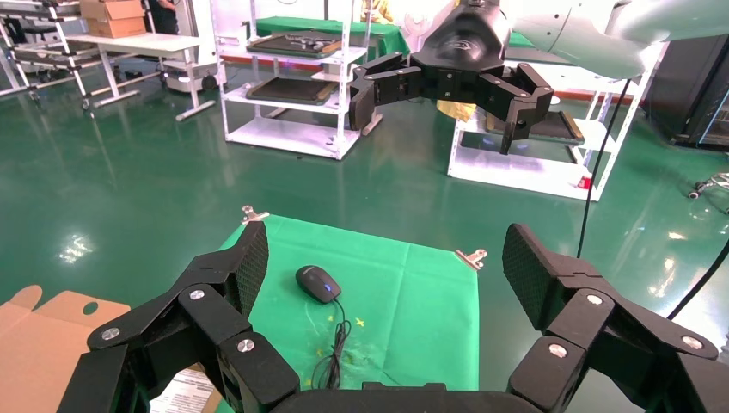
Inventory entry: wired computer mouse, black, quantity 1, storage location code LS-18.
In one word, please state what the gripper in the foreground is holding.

Nothing

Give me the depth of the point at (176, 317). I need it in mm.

105 millimeters

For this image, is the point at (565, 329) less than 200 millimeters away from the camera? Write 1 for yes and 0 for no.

1

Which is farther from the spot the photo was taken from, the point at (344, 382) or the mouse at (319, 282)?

the mouse at (319, 282)

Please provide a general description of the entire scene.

The photo shows an indoor workspace with a glossy green floor, white shelving units and a table in the background. In the foreground, a black computer mouse with a bundled cord lies on a green cloth secured by metal clips, with an open cardboard box to the left. Black robotic gripper fingers frame the lower part of the view, and another black gripper on a white arm appears at the top.

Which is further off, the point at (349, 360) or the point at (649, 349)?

the point at (349, 360)

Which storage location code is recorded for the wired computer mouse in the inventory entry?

The recorded storage location code is LS-18.

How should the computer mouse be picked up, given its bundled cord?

Grasp the mouse gently by the sides of its body and lift it slowly so that the cord is neither pulled nor snagged.

